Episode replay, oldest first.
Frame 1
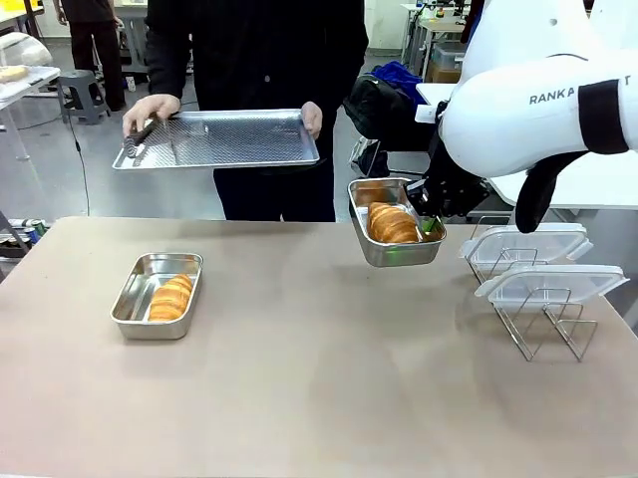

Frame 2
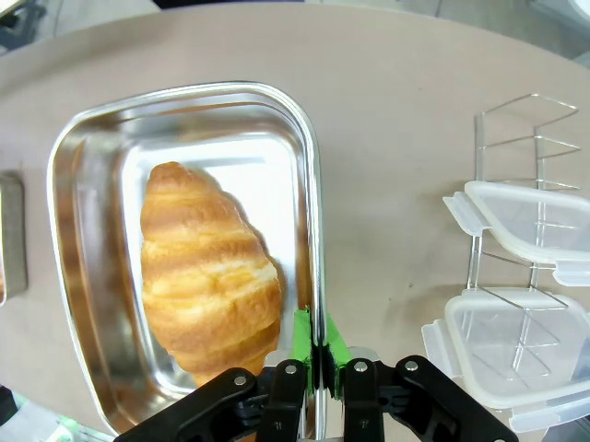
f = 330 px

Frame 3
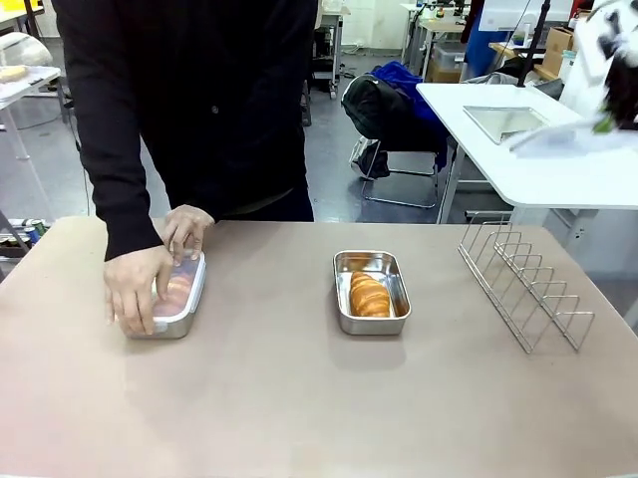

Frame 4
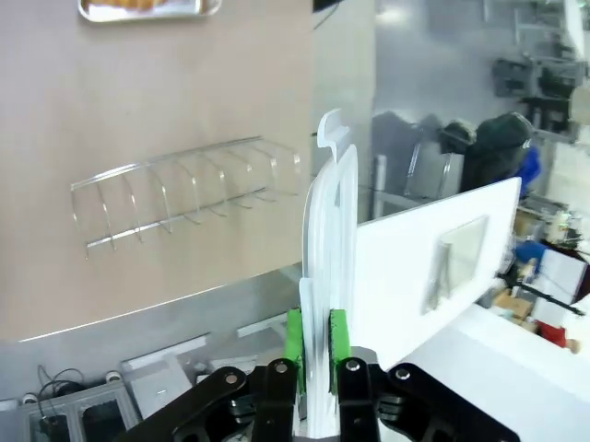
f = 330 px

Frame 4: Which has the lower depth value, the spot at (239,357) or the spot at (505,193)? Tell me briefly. I'd say the spot at (505,193).
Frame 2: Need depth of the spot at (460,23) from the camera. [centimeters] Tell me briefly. It's about 30.2 cm away.
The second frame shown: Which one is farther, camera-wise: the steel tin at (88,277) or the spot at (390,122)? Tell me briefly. The farther one is the spot at (390,122).
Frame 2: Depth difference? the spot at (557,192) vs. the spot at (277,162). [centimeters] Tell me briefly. Around 14.4 cm deeper.
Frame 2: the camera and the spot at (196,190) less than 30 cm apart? Yes
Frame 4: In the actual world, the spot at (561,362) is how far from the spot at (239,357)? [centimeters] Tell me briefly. I get 171.0 cm.
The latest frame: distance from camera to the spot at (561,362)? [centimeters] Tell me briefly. I'd say 108.4 cm.
